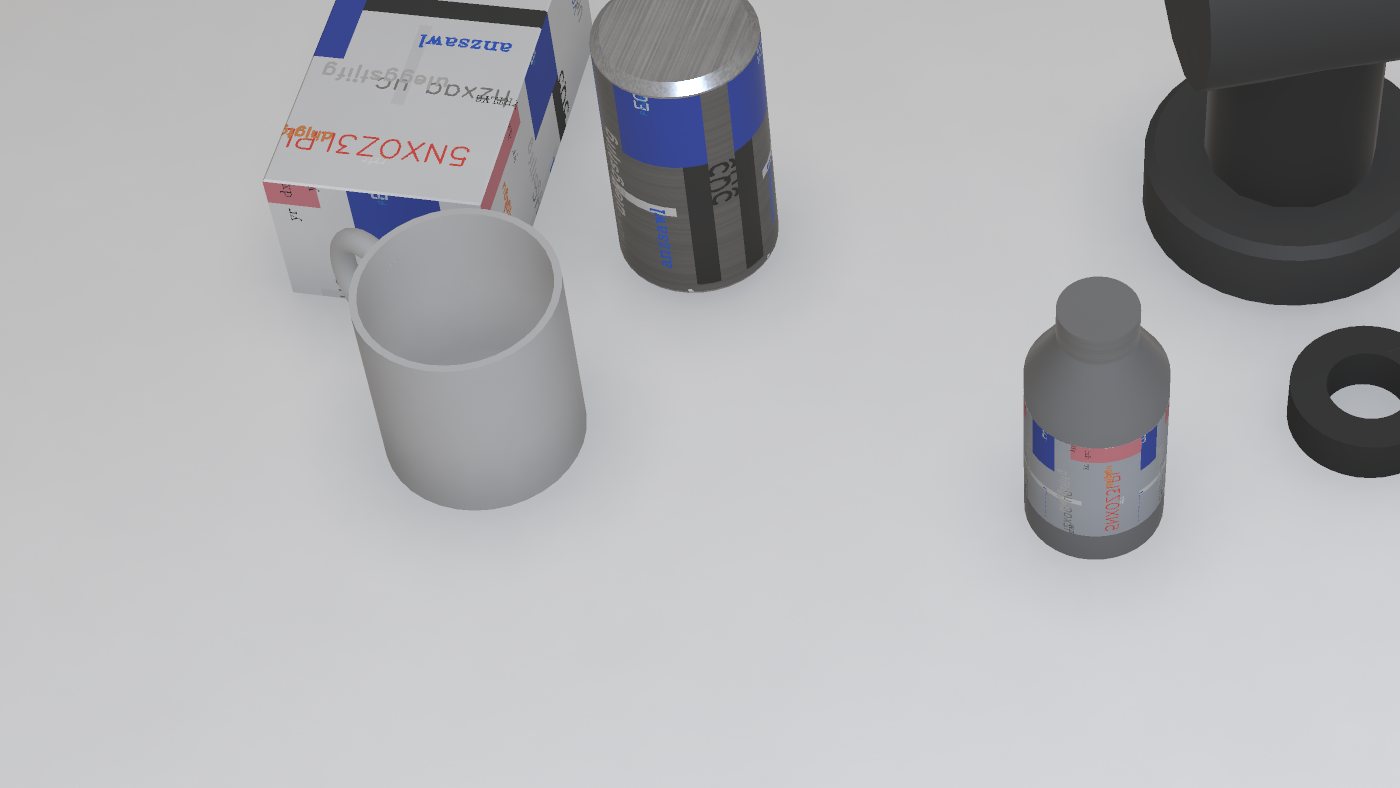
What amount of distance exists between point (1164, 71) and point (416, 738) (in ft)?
1.44

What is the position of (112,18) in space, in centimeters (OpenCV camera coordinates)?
(-26.3, -16.8, 143.0)

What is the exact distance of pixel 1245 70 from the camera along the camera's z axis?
1.18 metres

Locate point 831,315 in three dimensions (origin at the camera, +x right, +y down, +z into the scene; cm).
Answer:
(5.3, -3.2, 128.8)

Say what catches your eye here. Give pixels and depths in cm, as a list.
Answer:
- box (422, 119): 127.8 cm
- mug (458, 317): 126.9 cm

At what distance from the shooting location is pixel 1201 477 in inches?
48.12

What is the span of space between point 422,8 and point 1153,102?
0.31 m

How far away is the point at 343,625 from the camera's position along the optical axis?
121.2 cm

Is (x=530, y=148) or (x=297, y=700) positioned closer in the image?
(x=297, y=700)

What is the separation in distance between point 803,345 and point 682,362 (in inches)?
1.93

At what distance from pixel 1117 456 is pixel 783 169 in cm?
24.9

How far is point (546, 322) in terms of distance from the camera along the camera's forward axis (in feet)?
3.89

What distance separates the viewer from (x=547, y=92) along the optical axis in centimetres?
132.8

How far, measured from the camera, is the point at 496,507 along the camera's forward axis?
1240 mm

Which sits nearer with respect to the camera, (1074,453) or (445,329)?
(1074,453)

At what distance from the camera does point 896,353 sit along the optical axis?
4.175 feet

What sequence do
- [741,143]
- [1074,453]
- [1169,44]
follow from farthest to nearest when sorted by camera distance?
[1169,44], [741,143], [1074,453]

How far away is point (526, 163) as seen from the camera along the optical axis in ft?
4.29
